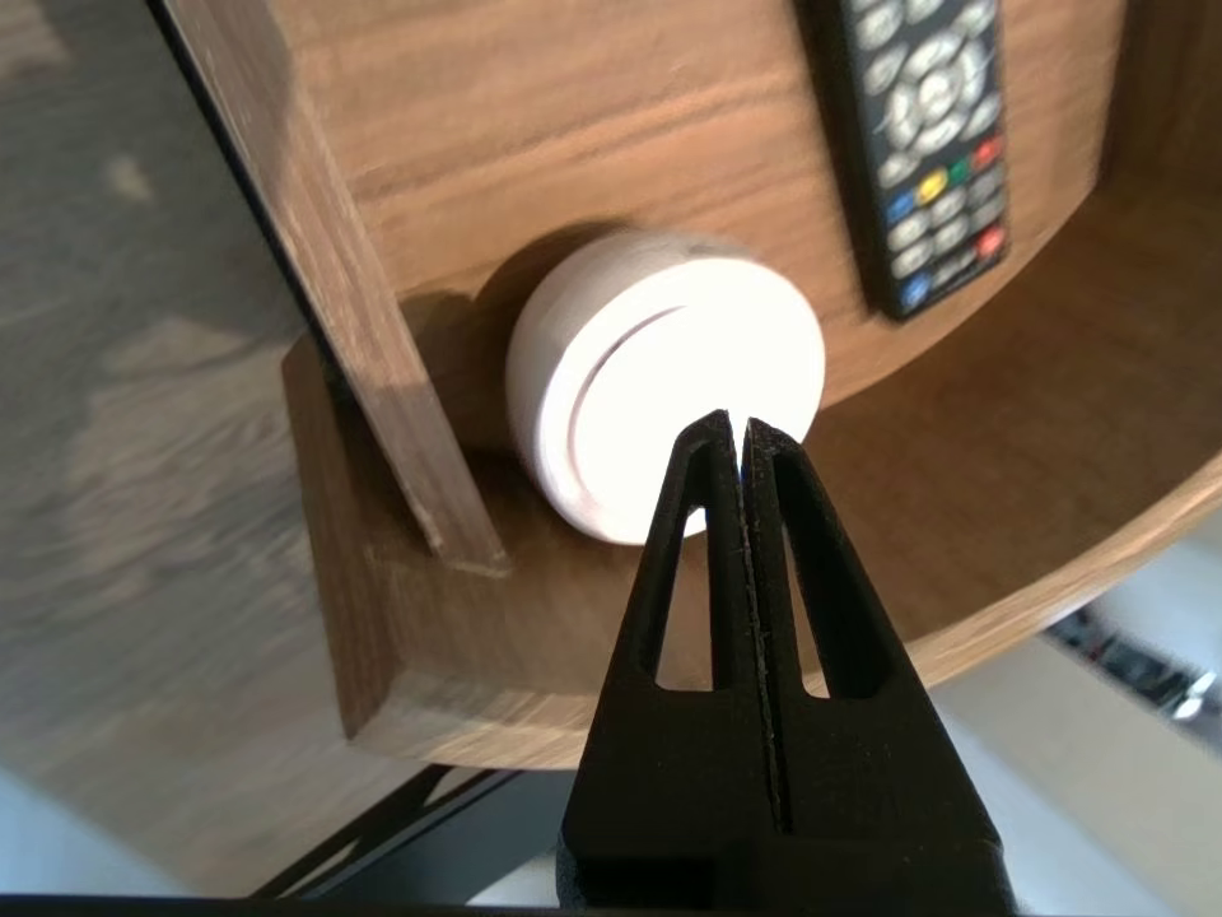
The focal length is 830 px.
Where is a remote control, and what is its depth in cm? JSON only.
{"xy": [929, 139], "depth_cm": 23.9}
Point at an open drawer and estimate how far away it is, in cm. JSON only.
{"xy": [363, 306], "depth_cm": 14.7}
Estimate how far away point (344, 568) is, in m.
0.171
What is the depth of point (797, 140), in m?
0.241
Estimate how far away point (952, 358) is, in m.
0.297
